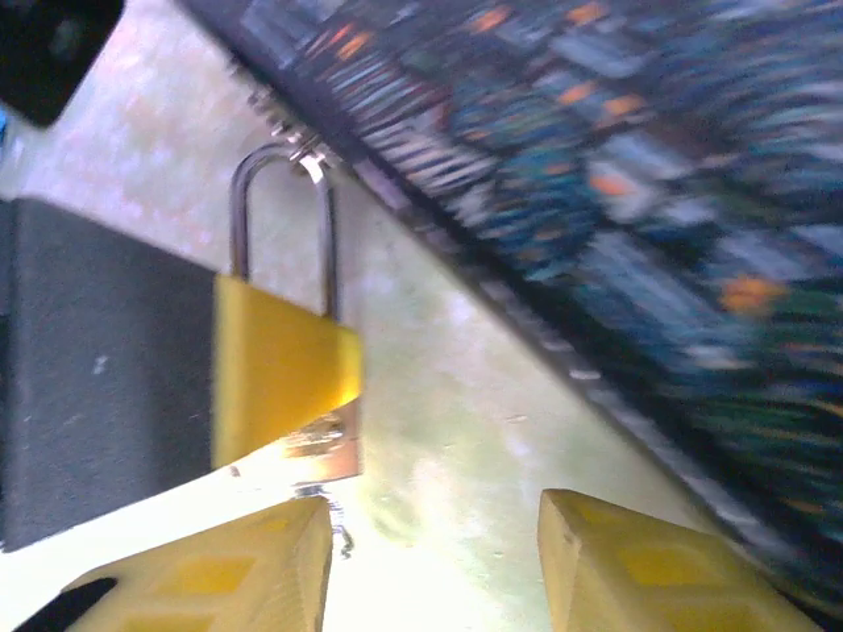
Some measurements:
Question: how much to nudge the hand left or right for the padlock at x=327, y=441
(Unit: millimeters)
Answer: I'd say 24 mm to the left.

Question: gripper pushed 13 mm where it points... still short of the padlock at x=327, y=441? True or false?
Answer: True.

